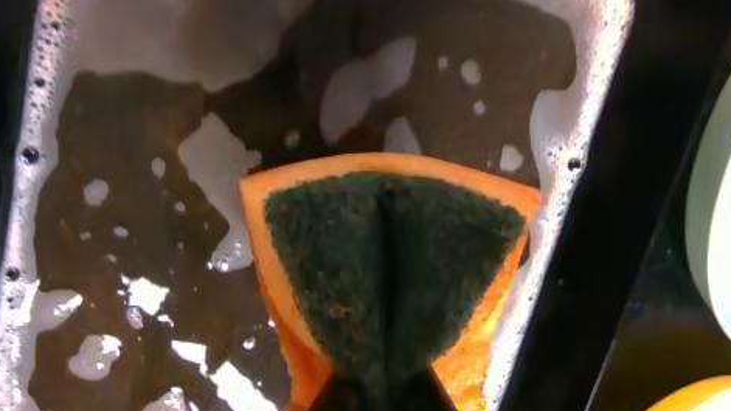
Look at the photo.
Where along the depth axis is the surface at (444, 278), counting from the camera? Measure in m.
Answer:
around 0.087 metres
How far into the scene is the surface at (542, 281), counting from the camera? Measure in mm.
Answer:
around 186 millimetres
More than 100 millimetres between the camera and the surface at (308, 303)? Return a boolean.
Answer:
false
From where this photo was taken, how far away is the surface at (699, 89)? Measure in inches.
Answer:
around 5.6 inches
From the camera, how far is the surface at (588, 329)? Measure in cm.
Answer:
around 16.7 centimetres
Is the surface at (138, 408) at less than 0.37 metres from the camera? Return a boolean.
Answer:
true
